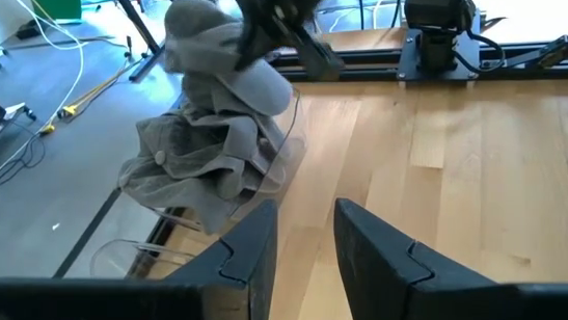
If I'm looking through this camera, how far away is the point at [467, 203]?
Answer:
~434 millimeters.
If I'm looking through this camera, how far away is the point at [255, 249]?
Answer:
~70 millimeters.
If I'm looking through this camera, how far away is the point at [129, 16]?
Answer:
~2871 millimeters.
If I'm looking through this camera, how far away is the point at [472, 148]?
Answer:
~484 millimeters.
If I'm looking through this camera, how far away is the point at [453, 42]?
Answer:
~544 millimeters.
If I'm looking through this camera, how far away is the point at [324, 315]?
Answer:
~396 millimeters.
